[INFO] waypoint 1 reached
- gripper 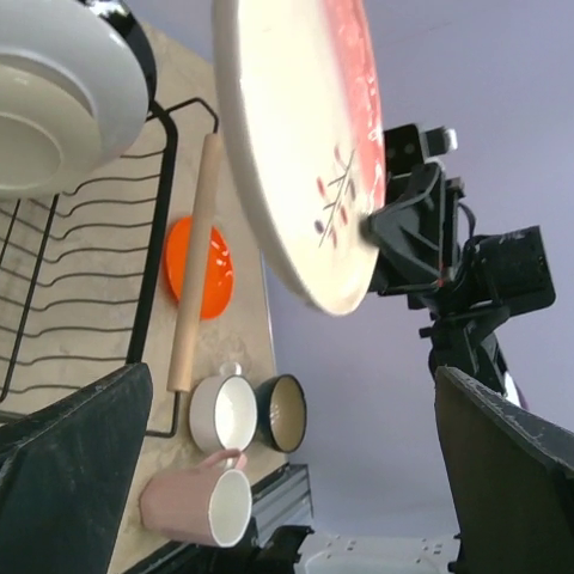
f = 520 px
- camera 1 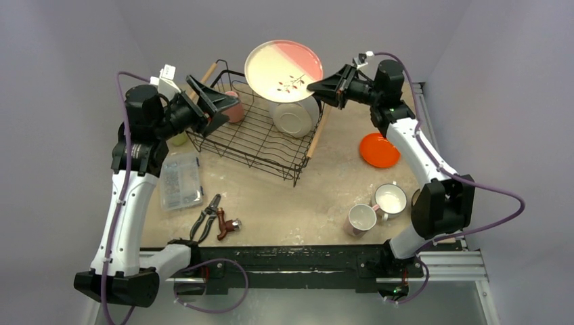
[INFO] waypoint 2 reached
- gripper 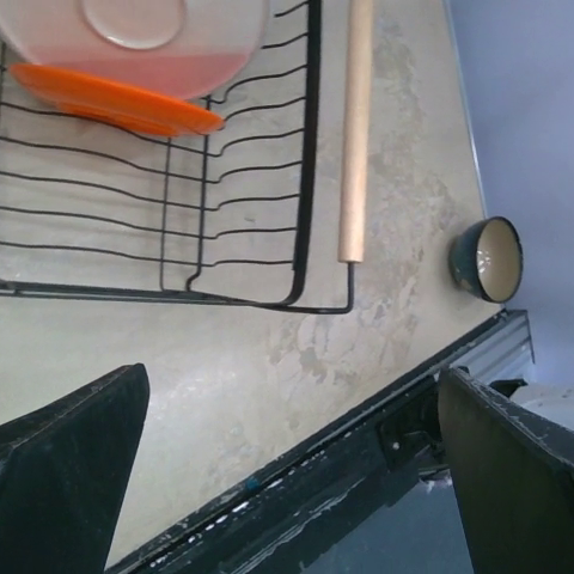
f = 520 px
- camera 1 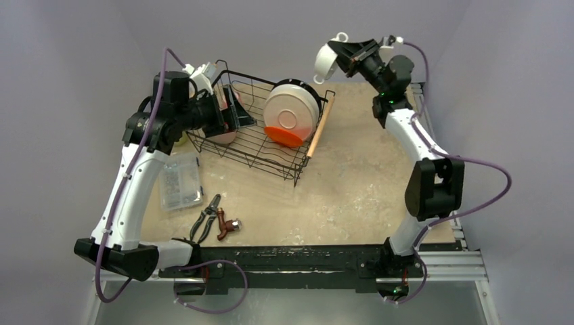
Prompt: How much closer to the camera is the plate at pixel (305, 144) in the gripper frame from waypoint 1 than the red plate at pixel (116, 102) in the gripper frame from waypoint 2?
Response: 9.4 cm

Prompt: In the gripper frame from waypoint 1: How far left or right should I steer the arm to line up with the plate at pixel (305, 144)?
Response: right 0.2 cm

